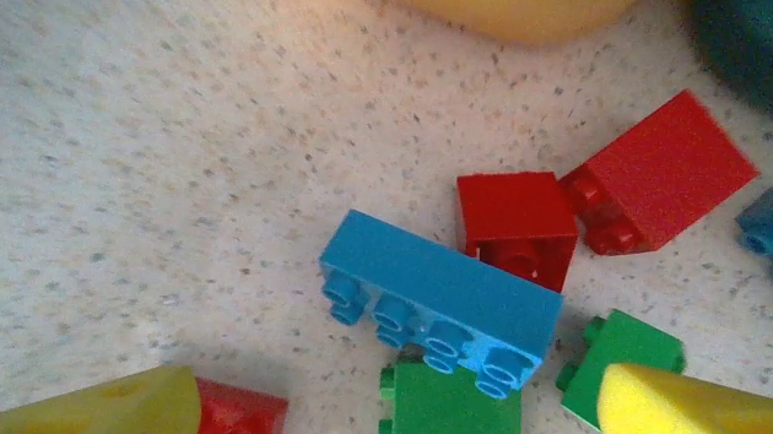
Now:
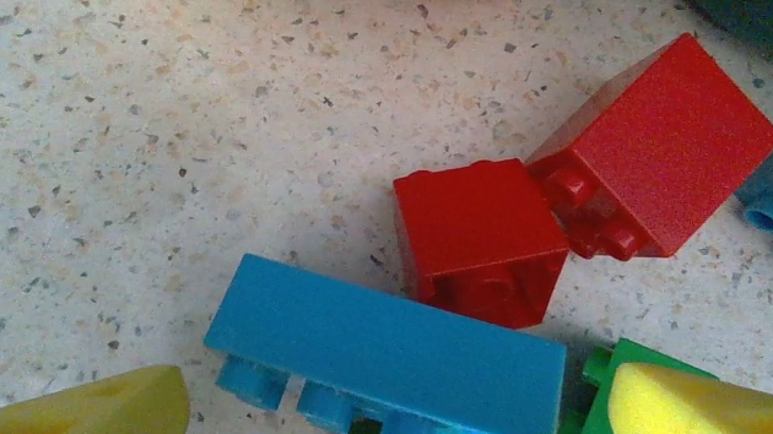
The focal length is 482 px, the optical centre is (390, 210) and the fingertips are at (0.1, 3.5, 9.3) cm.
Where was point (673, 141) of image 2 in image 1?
[666, 166]
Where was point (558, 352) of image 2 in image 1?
[558, 298]
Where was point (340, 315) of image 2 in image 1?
[409, 254]
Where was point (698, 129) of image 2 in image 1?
[688, 159]
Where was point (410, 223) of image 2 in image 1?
[463, 206]
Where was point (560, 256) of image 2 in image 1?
[571, 241]
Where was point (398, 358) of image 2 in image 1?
[445, 285]
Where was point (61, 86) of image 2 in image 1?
[236, 90]
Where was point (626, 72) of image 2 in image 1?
[646, 116]
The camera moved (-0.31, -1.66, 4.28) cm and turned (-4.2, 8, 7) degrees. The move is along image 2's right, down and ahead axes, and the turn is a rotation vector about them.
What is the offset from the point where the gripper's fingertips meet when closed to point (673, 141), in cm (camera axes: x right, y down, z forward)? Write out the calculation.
In image 1: (666, 166)
Lens distortion: small
Corrected for the turn = (666, 166) rotated by (4.2, -8, -7) degrees = (577, 106)
Parallax in x = 577 - 673 = -96 px
Pixels from centre = 577 - 390 = 187 px
Depth = (focal length * move right - pixels from centre * move ahead) / parallax = (482 * (-0.31) - 187 * 4.28) / (-96) = (-149.42 - 800.36) / (-96) = -949.78 / (-96) = 9.9 cm
Right of the camera = (x - centre x) * depth / focal length = (673 - 390) * 9.9 / 482 = 5.8 cm
Down from the camera = (y - centre y) * depth / focal length = (141 - 210) * 9.9 / 482 = -1.4 cm
From the fingertips = (right, down, depth) - fingertips = (5.8, -1.4, 9.9) - (0.1, 3.5, 9.3) = (5.7, -4.9, 0.6) cm
Between the fingers? no
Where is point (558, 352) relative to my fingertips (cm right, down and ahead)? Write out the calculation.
In image 1: (558, 298)
Lens distortion: small
Corrected for the turn = (558, 298) rotated by (4.2, -8, -7) degrees = (491, 243)
Parallax in y = 243 - 352 = -109 px
Pixels from centre = 243 - 210 = 33 px
Depth = (focal length * move down - pixels from centre * move ahead) / parallax = (482 * (-1.66) - 33 * 4.28) / (-109) = (-800.12 - 141.24) / (-109) = -941.36 / (-109) = 8.6 cm
Right of the camera = (x - centre x) * depth / focal length = (558 - 390) * 8.6 / 482 = 3.0 cm
Down from the camera = (y - centre y) * depth / focal length = (352 - 210) * 8.6 / 482 = 2.5 cm
From the fingertips = (right, down, depth) - fingertips = (3.0, 2.5, 8.6) - (0.1, 3.5, 9.3) = (2.9, -1.0, -0.7) cm
Between the fingers? maybe
